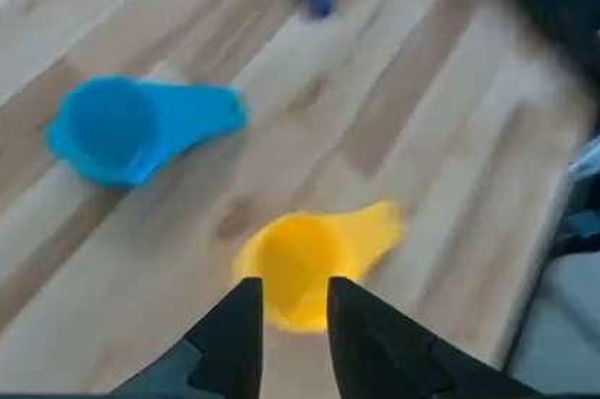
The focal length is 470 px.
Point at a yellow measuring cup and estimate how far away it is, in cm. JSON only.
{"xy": [310, 245], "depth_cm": 30.3}
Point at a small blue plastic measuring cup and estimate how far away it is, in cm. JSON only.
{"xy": [130, 121], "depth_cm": 29.0}
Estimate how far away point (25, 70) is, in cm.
28.3
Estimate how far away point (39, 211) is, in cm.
27.2
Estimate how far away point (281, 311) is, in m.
0.296
